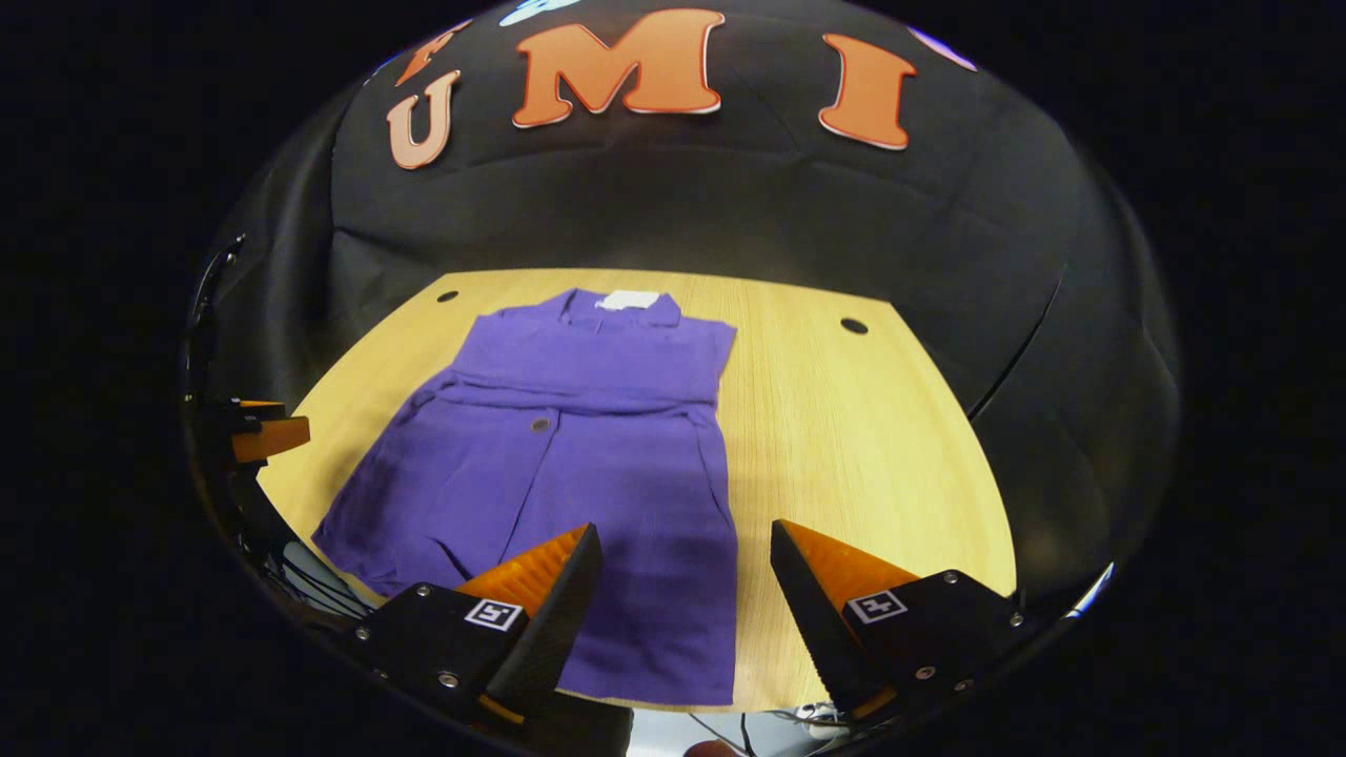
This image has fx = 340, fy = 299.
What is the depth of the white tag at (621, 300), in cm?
58.5
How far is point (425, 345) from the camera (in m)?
0.450
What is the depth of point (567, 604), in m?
0.088
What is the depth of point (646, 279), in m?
0.642
